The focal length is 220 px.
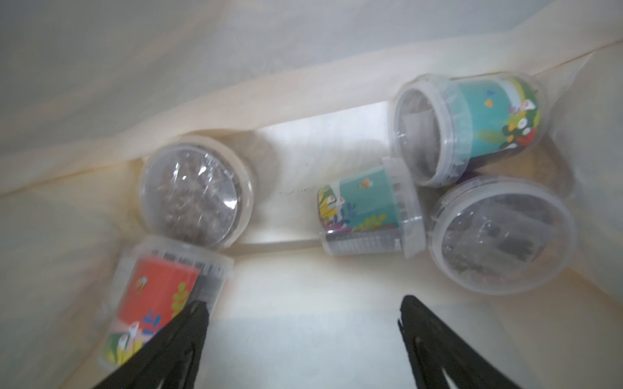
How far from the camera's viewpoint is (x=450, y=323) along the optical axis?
0.18 meters

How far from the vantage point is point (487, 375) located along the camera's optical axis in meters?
0.06

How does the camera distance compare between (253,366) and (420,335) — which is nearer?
(420,335)

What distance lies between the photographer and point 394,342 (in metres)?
0.18

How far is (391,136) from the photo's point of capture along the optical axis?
0.20m

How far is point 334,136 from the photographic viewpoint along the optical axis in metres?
0.21

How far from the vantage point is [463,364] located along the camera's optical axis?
0.197 feet

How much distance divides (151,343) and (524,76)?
0.795 feet

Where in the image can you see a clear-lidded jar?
(193,192)

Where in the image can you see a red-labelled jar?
(158,295)

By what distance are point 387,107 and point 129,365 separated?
0.21m

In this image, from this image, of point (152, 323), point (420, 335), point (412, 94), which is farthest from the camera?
point (412, 94)

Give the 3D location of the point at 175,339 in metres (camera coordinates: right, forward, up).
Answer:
(-0.044, 0.073, -0.047)

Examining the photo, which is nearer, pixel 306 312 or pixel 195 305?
pixel 195 305

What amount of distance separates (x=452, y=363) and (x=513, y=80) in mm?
169

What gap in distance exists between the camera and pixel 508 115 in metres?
0.14

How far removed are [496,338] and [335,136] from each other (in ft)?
0.66

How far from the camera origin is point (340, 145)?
210 millimetres

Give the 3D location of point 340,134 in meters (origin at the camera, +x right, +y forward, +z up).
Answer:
(0.033, 0.208, 0.049)
